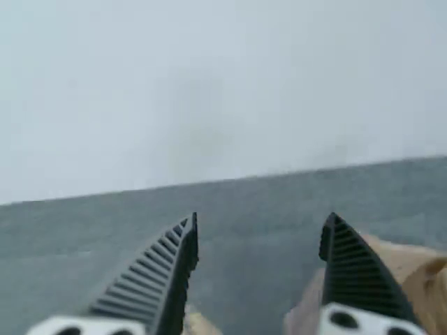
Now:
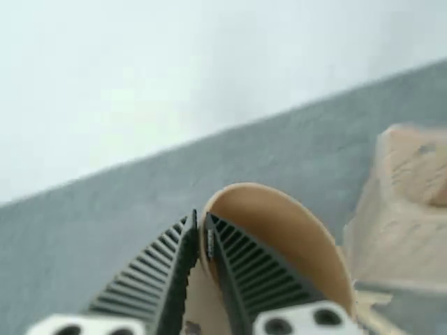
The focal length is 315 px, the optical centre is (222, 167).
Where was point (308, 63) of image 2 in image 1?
[266, 136]
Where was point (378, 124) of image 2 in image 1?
[323, 209]
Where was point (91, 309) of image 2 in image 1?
on the gripper
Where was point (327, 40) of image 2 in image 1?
[288, 119]
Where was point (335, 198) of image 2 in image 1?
[272, 282]
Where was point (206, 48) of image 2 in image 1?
[167, 98]
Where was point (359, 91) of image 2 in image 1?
[309, 171]
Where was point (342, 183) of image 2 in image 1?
[281, 266]
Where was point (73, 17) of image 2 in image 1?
[22, 30]
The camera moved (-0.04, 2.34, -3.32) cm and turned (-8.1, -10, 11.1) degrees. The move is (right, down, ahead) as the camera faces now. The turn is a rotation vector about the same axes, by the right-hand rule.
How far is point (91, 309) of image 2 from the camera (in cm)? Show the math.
In image 1: it moves with the camera, so can't triangulate
Estimated depth: about 8.1 cm
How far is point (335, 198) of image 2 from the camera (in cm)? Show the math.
In image 1: (272, 282)
Lens distortion: small
Without the rotation = (272, 282) rotated by (8.1, 10, -11.1) degrees = (345, 221)
Shift in y = 221 - 198 = 23 px
Pixels from centre = 221 - 167 = 54 px
Depth = (focal length * move down - pixels from centre * move ahead) / shift = (315 * 2.34 - 54 * (-3.32)) / 23 = (737.1 - (-179.28)) / 23 = 916.38 / 23 = 39.8 cm
